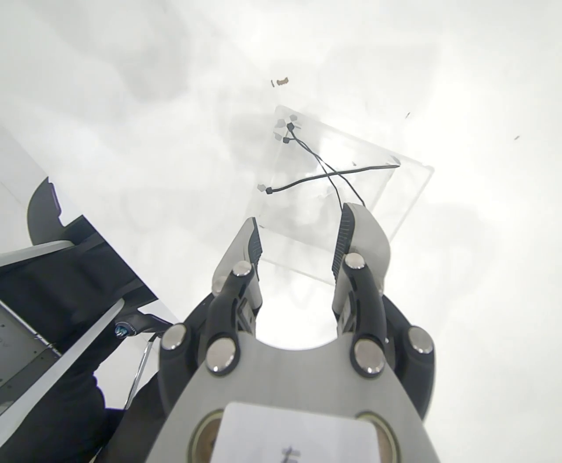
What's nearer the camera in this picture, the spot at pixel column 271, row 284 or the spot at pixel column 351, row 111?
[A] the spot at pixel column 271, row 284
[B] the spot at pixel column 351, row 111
[B] the spot at pixel column 351, row 111
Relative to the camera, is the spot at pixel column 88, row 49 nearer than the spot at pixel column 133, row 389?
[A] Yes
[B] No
[A] Yes
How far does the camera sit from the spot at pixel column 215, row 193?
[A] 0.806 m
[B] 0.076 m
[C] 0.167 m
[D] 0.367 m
[C] 0.167 m
